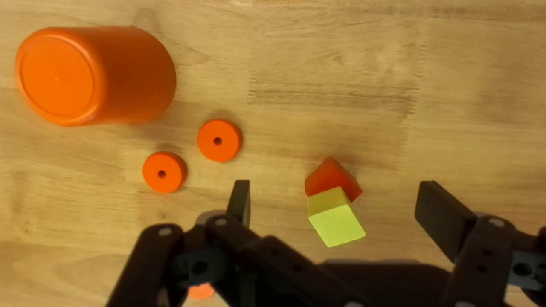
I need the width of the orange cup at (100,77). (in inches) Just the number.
2.3
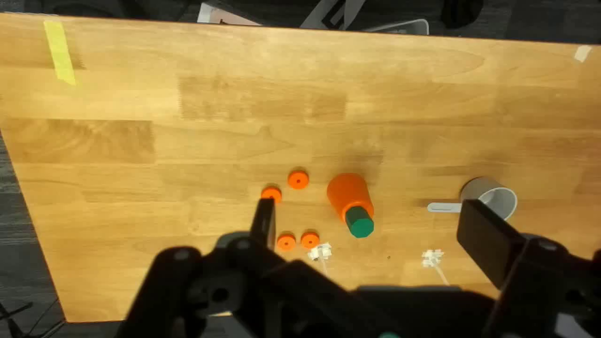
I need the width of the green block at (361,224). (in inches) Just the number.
2.0
